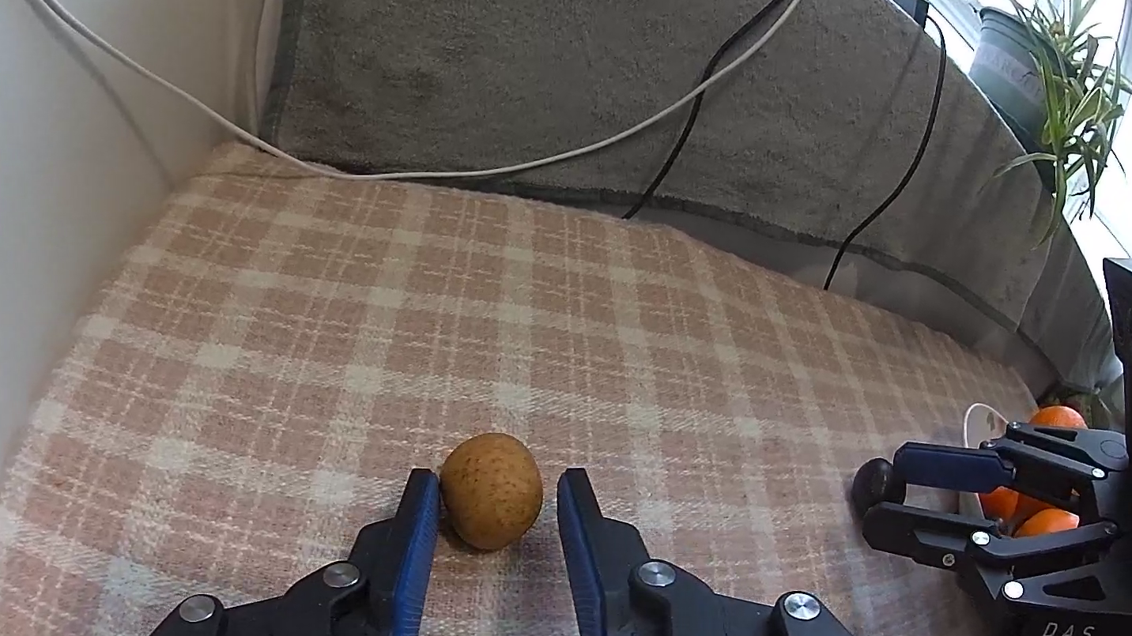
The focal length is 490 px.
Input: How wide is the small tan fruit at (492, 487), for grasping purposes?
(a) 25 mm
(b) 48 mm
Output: (a)
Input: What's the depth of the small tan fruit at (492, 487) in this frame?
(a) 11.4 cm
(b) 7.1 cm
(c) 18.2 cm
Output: (a)
